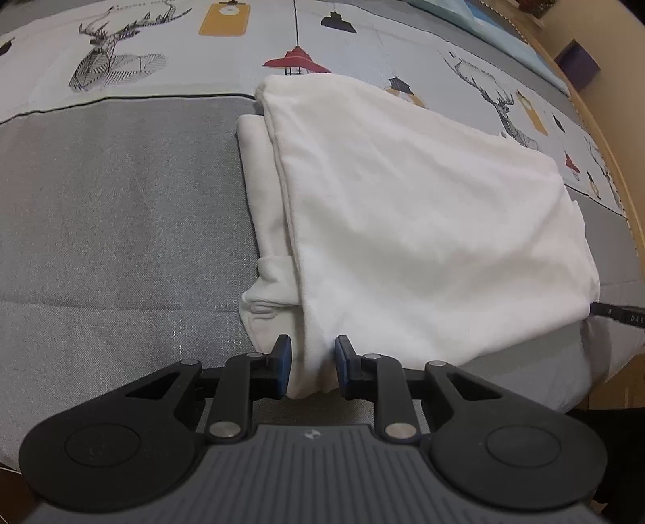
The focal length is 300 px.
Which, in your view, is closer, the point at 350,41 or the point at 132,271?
the point at 132,271

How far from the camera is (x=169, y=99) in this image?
23.3cm

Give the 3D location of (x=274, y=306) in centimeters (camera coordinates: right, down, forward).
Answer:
(-2.6, 2.3, 18.9)

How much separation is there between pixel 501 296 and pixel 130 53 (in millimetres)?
487

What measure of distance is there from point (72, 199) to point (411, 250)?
27.6cm

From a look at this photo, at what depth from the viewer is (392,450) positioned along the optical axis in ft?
0.18

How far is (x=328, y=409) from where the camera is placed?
0.20m

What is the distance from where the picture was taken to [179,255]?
0.20 meters

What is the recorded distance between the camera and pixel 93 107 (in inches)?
8.14

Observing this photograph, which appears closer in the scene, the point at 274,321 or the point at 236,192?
the point at 274,321

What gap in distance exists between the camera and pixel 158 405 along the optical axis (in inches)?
2.48

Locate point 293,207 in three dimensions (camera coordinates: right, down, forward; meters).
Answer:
(-0.015, -0.041, 0.193)

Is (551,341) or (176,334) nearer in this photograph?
(176,334)

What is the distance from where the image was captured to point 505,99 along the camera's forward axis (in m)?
0.44

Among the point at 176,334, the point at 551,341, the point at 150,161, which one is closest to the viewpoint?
the point at 176,334

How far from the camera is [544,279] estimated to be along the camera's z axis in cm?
27.2

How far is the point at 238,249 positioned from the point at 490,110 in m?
0.48

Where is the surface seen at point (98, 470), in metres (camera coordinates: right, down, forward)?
(-0.044, 0.041, 0.038)

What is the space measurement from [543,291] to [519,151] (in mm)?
207

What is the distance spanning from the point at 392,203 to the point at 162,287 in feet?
0.59

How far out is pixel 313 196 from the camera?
0.643ft

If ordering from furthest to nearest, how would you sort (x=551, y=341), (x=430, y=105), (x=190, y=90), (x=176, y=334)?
(x=430, y=105), (x=551, y=341), (x=190, y=90), (x=176, y=334)

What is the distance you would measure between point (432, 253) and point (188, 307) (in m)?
0.18
